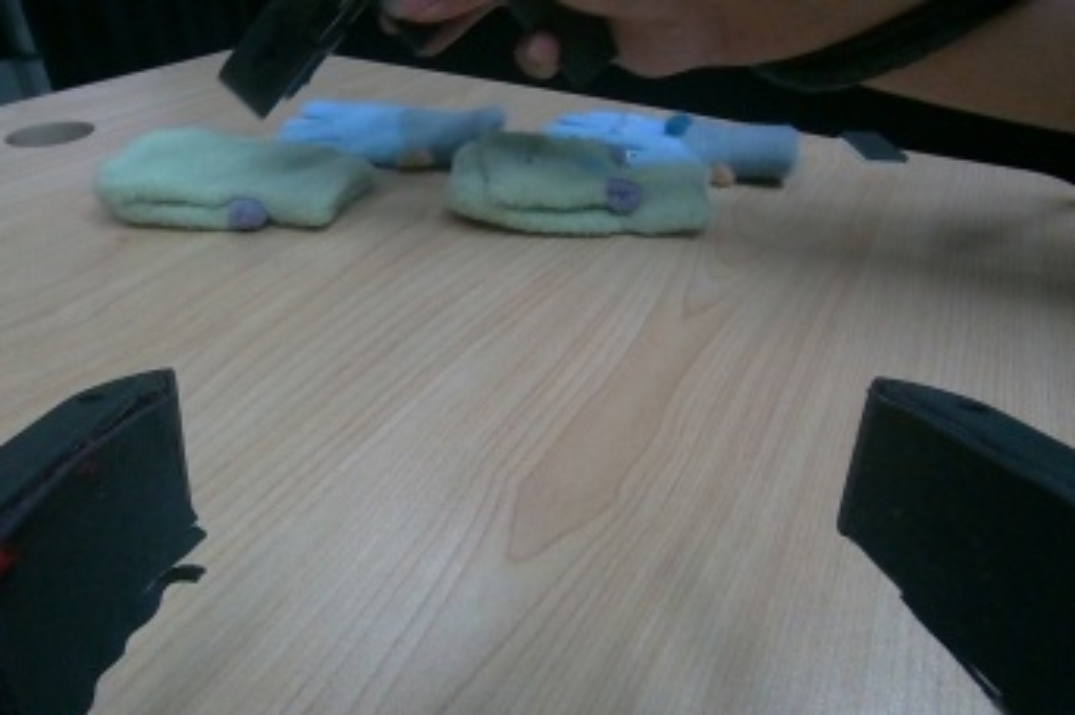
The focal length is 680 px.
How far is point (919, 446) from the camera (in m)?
0.079
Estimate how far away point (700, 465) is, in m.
0.183
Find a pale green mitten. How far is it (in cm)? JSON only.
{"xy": [537, 183], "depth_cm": 28.2}
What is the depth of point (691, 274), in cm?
27.0
